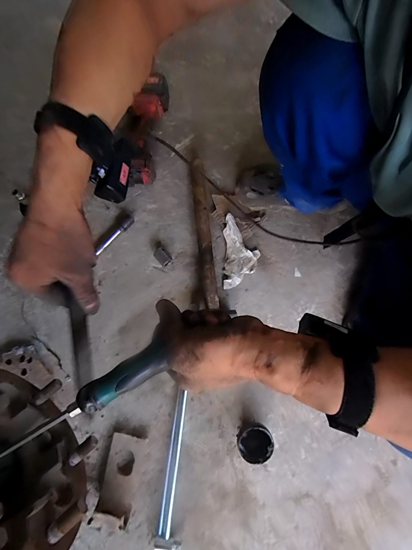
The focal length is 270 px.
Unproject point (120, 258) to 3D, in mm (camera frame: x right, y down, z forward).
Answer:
(-203, -40, 638)

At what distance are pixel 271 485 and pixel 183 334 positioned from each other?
0.521 meters

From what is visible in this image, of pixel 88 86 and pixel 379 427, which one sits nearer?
pixel 379 427

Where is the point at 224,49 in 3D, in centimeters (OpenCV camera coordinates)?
(4.9, -60.0, 72.1)

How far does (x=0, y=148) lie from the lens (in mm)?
724

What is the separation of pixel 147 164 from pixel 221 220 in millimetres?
212

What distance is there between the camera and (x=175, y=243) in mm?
648

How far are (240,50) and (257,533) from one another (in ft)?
3.745

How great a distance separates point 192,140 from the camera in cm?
70.1

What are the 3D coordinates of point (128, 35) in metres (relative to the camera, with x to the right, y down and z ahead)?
(-0.077, -0.236, 0.267)

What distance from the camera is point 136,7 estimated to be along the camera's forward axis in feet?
0.838

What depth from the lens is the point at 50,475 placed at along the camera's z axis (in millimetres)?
276

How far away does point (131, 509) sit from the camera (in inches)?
21.54

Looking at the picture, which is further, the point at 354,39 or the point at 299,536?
the point at 299,536

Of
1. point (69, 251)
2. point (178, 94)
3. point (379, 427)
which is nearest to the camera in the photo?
point (379, 427)

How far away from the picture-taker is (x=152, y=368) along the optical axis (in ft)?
0.822

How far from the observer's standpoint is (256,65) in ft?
2.473

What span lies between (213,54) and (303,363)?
82.6 cm

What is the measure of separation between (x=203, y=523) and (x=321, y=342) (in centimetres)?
54.1

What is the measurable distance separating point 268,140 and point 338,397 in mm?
333

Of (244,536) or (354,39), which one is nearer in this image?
(354,39)

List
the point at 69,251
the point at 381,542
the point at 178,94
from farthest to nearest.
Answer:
the point at 178,94 → the point at 381,542 → the point at 69,251

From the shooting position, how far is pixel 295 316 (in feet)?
2.052
